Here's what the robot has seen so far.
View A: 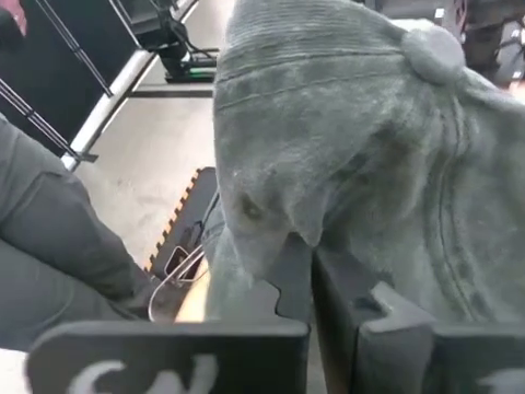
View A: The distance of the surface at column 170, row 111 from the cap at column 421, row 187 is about 2.47m.
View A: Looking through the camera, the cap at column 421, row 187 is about 0.11m away.
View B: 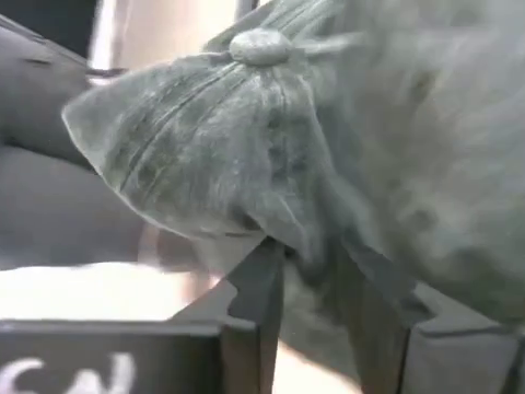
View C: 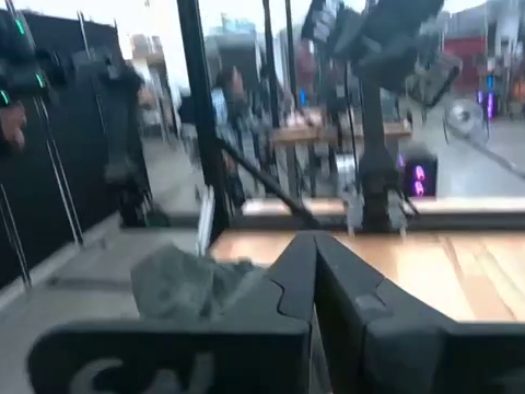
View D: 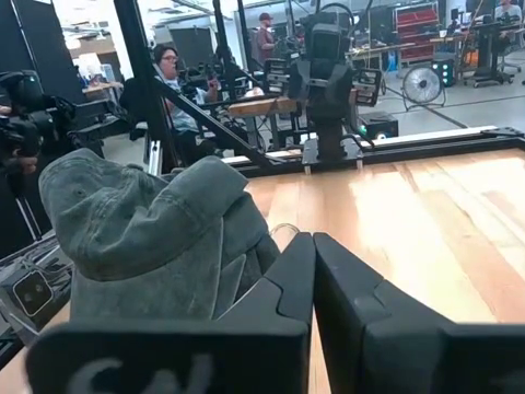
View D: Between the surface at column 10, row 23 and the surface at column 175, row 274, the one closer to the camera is the surface at column 175, row 274.
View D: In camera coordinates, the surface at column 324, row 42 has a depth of 0.54m.
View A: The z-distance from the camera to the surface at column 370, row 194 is 0.11m.
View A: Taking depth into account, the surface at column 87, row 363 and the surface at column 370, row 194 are 0.09m apart.
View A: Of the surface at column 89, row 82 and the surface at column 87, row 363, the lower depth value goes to the surface at column 87, row 363.
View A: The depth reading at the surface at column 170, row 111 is 2.41m.
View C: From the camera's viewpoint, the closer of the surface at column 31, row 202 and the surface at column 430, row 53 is the surface at column 430, row 53.
